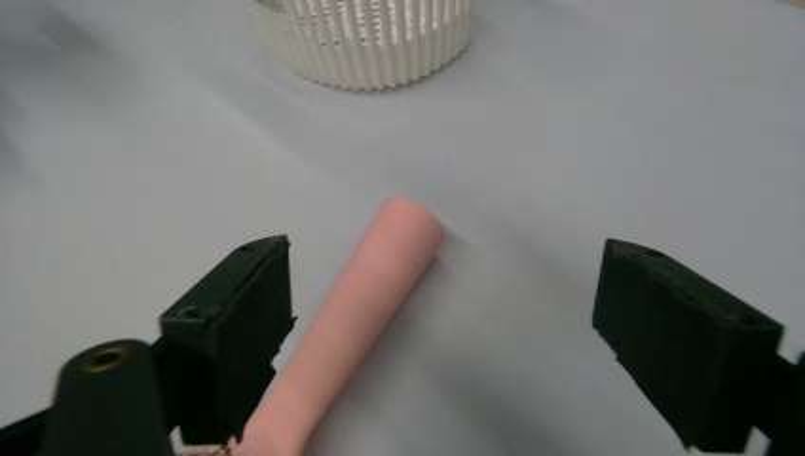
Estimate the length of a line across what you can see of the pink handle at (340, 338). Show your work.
Real span ≈ 2.3 cm
Edge pixels: (314, 322), (365, 354)
Span in pixels = √((365 − 314)² + (354 − 322)²) = 60 px
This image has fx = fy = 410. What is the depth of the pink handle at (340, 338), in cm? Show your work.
Depth = focal length × real span / span in pixels = 410 × 2.3 / 60 = 15.7 cm
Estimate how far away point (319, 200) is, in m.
0.204
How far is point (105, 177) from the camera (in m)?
0.226
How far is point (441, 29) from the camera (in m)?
0.221
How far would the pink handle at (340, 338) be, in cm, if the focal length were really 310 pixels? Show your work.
Depth = focal length × real span / span in pixels = 310 × 2.3 / 60 = 11.9 cm
